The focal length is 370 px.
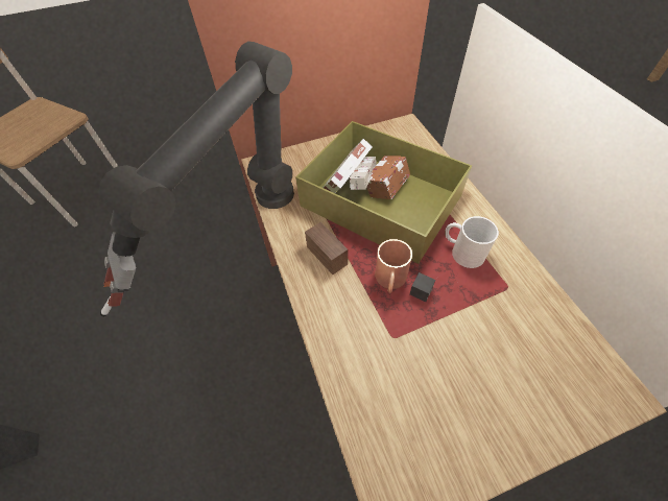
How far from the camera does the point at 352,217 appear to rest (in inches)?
40.10

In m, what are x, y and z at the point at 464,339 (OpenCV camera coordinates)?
(0.310, 0.212, 0.872)

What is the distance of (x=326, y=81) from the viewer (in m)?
1.190

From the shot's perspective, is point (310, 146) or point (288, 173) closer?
point (288, 173)

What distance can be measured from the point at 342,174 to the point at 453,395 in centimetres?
64.3

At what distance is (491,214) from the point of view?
109.1 centimetres

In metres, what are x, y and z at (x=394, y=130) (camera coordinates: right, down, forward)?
(0.217, -0.433, 1.332)

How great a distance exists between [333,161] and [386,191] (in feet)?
0.716

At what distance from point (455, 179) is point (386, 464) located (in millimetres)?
782

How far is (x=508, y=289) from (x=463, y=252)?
150mm

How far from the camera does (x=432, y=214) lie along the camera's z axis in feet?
3.582

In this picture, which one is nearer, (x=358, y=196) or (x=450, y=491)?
(x=450, y=491)

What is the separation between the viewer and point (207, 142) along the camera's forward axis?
2.469 ft

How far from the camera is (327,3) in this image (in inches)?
39.82

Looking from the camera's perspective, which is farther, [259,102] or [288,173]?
[288,173]

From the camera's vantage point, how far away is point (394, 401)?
0.797 meters

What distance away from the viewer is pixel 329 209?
1.054 meters
